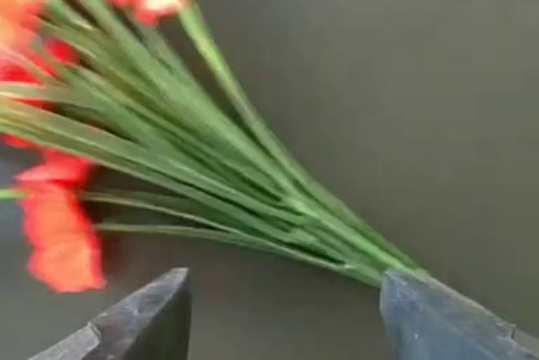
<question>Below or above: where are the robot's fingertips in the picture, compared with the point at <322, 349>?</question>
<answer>above</answer>
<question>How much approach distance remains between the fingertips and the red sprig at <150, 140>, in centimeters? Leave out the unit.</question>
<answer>3.8</answer>
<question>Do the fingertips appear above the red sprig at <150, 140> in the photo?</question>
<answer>no</answer>
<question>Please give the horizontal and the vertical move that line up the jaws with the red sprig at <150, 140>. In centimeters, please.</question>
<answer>left: 4.0 and up: 3.0</answer>
